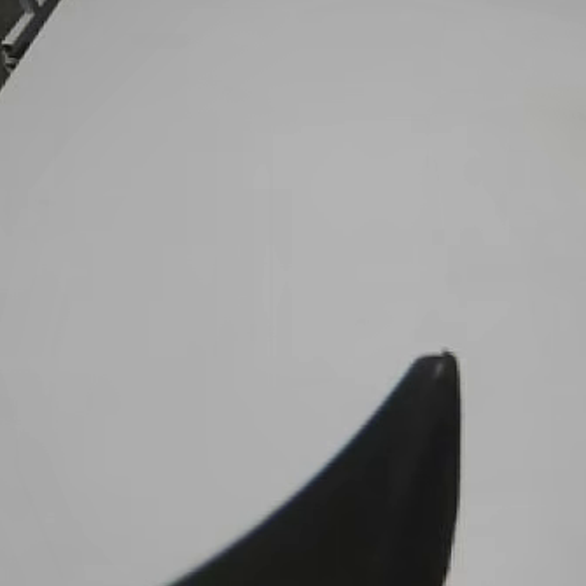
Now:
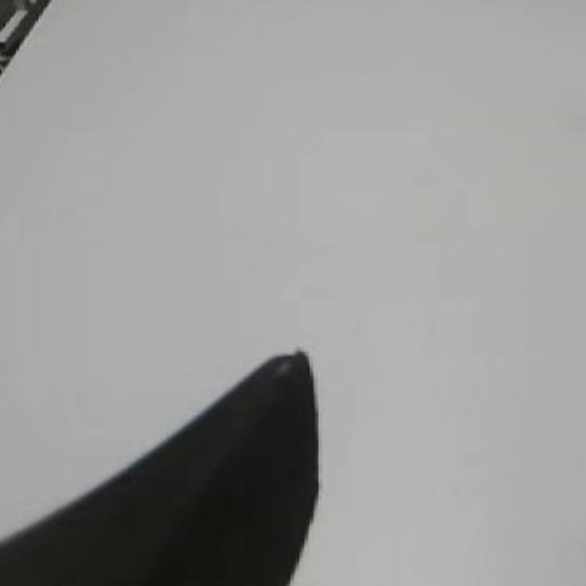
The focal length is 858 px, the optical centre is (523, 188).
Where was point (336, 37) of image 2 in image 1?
[341, 38]
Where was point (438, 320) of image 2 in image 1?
[443, 320]
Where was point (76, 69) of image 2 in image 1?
[83, 70]
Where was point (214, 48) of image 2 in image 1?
[220, 49]
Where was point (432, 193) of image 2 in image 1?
[437, 193]
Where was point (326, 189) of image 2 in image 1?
[331, 189]
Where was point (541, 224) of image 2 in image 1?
[545, 224]
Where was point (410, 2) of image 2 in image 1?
[414, 3]
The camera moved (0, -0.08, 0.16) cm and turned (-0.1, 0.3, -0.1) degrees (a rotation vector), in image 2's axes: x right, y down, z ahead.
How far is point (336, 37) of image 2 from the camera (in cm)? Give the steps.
In image 1: (341, 38)
Lens distortion: small
With the camera's turn undone = (341, 38) rotated by (0.1, -0.3, 0.1) degrees = (337, 36)
Shift in x = 337 - 336 = 1 px, too small to triangulate
Depth ≈ 55.6 cm
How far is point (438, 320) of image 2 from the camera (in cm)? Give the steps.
In image 1: (443, 320)
Lens distortion: small
With the camera's turn undone = (443, 320) rotated by (0.1, -0.3, 0.1) degrees = (438, 318)
Shift in y = 318 - 320 = -2 px, too small to triangulate
Depth ≈ 40.6 cm
